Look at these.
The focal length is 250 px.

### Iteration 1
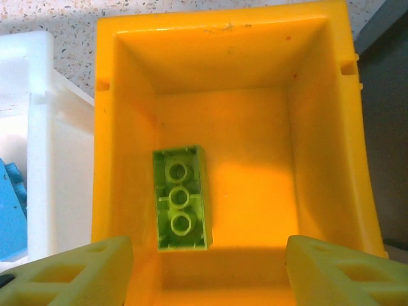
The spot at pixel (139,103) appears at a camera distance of 14.7 cm.

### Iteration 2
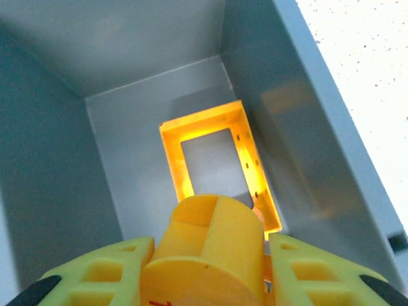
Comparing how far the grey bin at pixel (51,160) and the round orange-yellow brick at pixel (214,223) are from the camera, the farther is the grey bin.
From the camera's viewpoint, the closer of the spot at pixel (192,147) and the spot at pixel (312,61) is the spot at pixel (312,61).

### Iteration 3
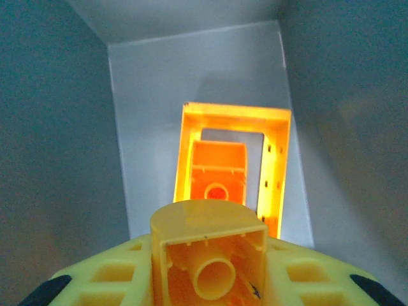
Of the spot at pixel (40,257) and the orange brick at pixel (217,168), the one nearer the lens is the spot at pixel (40,257).
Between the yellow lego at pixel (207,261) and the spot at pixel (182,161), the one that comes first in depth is the yellow lego at pixel (207,261).
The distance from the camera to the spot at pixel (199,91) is 18.4 cm.

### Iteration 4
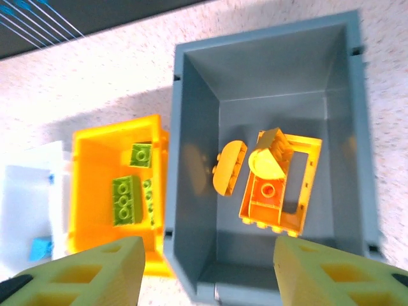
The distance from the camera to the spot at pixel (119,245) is 8.1 cm.
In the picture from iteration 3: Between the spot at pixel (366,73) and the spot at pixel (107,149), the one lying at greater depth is the spot at pixel (107,149).

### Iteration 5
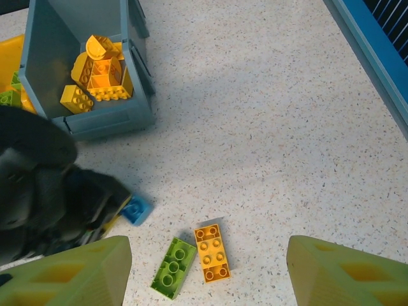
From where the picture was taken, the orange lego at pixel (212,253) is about 30.0 cm away.
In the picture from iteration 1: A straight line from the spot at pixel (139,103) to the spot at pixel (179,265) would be 11.2 cm long.
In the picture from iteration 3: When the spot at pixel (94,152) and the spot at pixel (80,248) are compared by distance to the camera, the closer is the spot at pixel (80,248).
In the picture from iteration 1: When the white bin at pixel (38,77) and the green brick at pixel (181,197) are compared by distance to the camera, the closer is the white bin.
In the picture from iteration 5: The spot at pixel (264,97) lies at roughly 39.4 cm from the camera.
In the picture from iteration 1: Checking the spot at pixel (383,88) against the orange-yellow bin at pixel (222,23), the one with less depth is the orange-yellow bin at pixel (222,23).
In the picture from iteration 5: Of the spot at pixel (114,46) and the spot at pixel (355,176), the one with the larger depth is the spot at pixel (114,46).
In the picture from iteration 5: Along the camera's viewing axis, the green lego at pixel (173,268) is 30.2 cm out.
